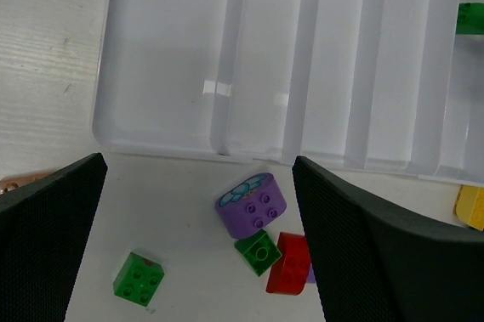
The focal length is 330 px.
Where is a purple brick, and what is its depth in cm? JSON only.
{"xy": [256, 201], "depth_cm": 29.2}
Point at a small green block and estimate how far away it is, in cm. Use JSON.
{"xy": [140, 275], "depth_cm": 27.9}
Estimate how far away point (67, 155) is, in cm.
27.4
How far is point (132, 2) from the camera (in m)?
0.28
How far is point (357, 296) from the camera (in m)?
0.09
